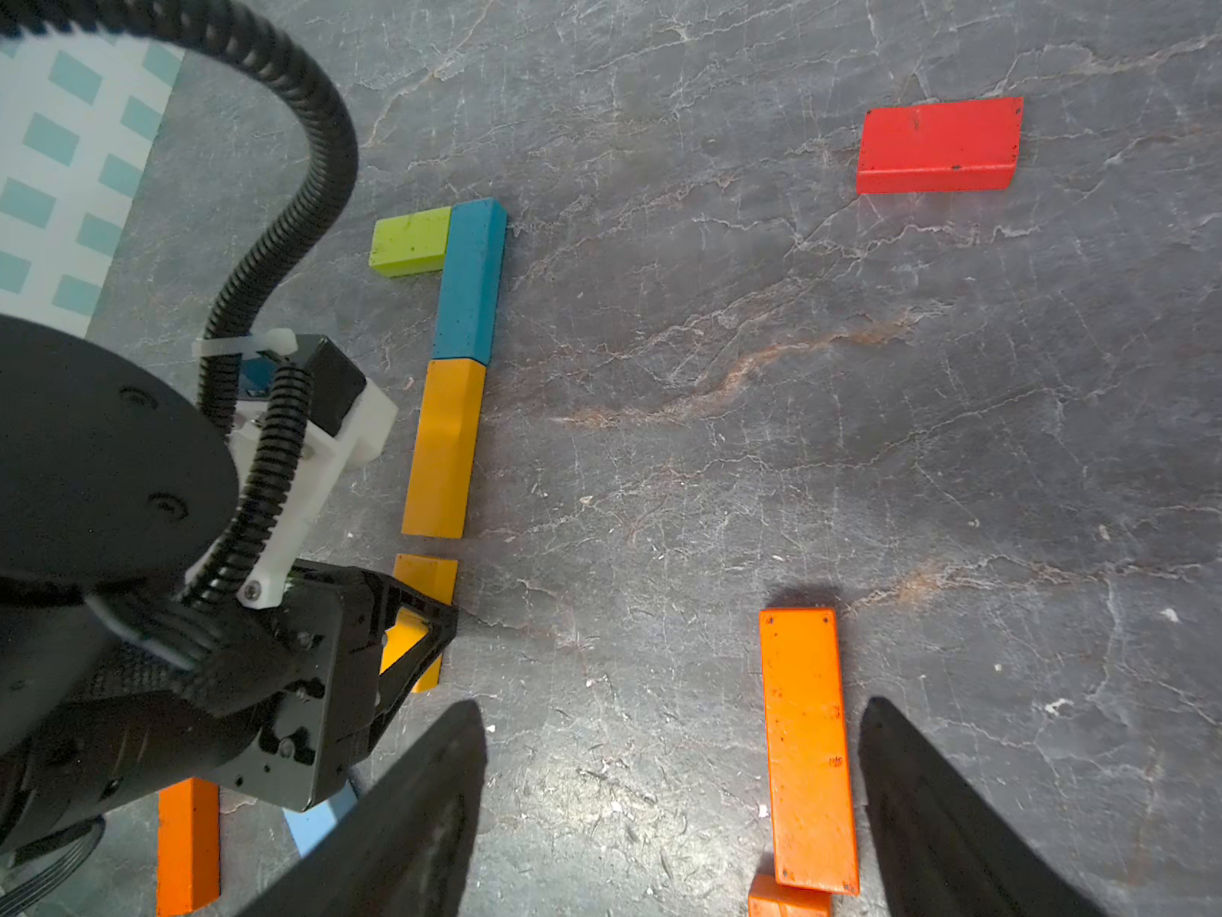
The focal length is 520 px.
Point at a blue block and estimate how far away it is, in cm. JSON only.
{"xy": [477, 219], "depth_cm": 29.7}
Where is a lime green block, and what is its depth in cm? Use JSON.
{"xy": [411, 238], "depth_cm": 31.4}
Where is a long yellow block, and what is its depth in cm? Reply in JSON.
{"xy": [457, 376], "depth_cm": 28.3}
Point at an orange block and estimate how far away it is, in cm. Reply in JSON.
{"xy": [816, 851], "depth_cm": 18.8}
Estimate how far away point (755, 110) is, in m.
0.266
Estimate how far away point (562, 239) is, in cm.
29.3
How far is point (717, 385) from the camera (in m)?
0.245
